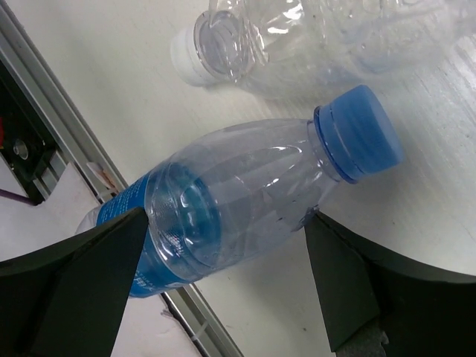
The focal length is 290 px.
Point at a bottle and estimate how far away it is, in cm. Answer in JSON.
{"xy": [228, 197], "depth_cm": 12.6}
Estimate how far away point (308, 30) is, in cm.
13.5
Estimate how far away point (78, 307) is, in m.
0.09
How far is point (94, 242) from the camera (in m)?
0.10
